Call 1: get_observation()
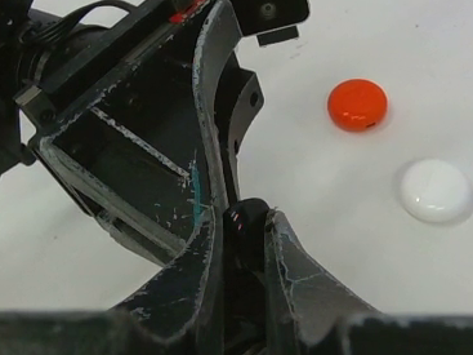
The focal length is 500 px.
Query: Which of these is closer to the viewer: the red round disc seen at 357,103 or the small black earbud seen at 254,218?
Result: The small black earbud.
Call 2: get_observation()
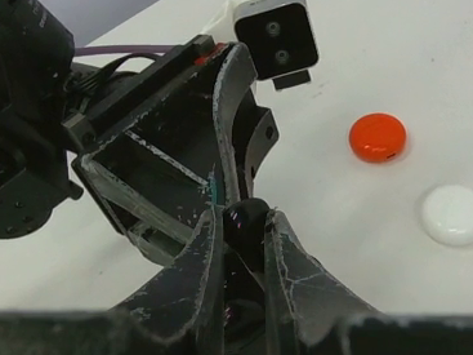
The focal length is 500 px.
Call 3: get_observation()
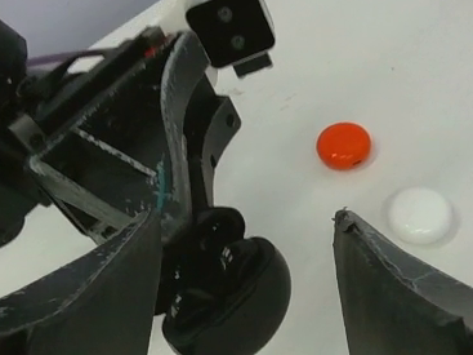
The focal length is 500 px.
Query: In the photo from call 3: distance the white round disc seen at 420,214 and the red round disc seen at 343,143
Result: About 9.9 cm.
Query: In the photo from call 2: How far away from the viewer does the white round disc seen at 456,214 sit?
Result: About 36.6 cm.
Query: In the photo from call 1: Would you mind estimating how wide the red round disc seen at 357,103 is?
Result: About 4.9 cm.
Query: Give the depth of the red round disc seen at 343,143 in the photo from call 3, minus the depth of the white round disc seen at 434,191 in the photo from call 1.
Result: 10.0 cm.
